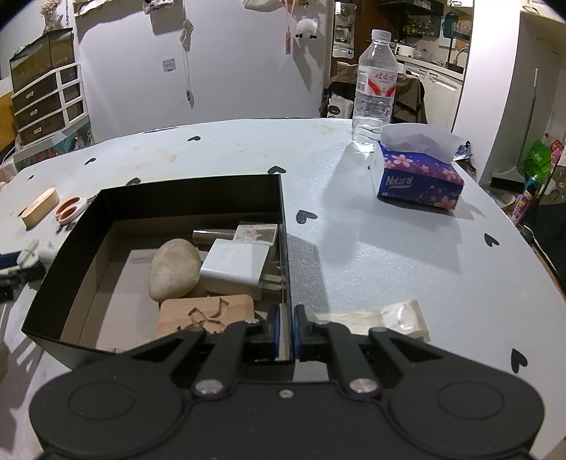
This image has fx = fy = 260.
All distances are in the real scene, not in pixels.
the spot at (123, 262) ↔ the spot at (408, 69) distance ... 2587 millimetres
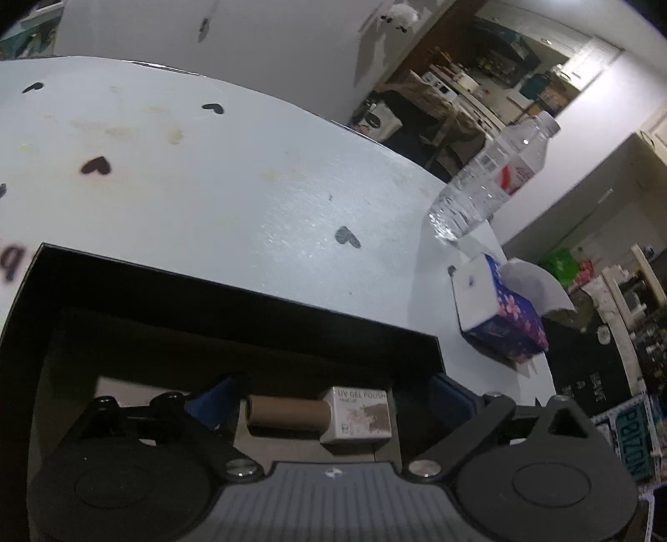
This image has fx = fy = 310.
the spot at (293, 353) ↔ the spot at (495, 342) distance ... 236 millimetres
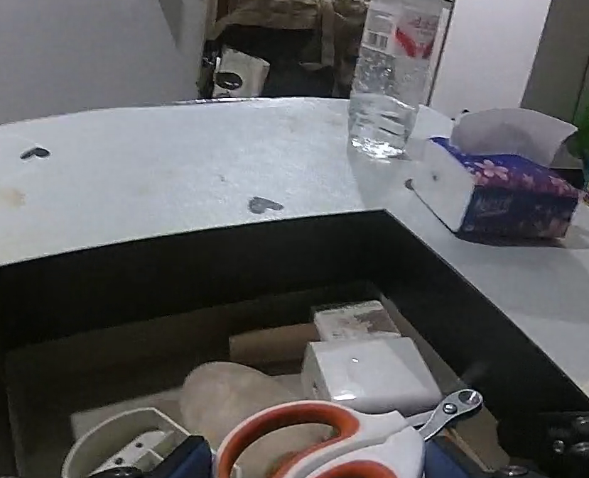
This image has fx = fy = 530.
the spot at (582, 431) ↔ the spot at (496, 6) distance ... 1840 millimetres
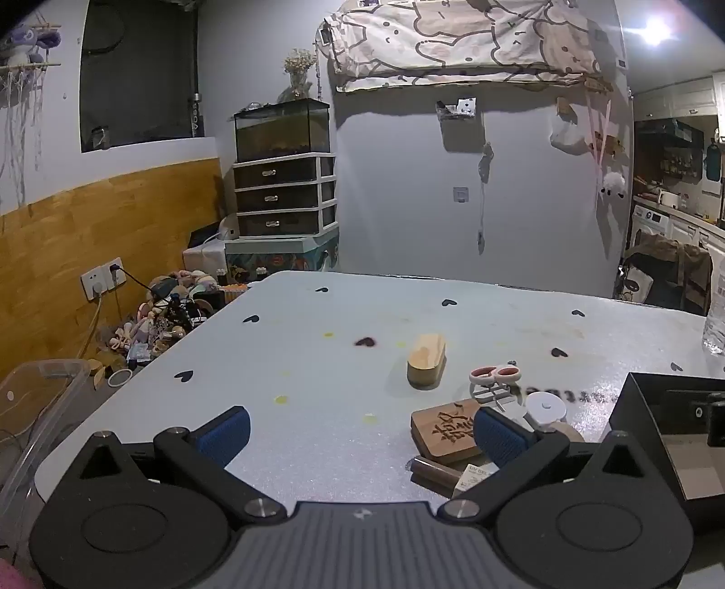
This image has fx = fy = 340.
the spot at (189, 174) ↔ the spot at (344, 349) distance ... 1120 millimetres
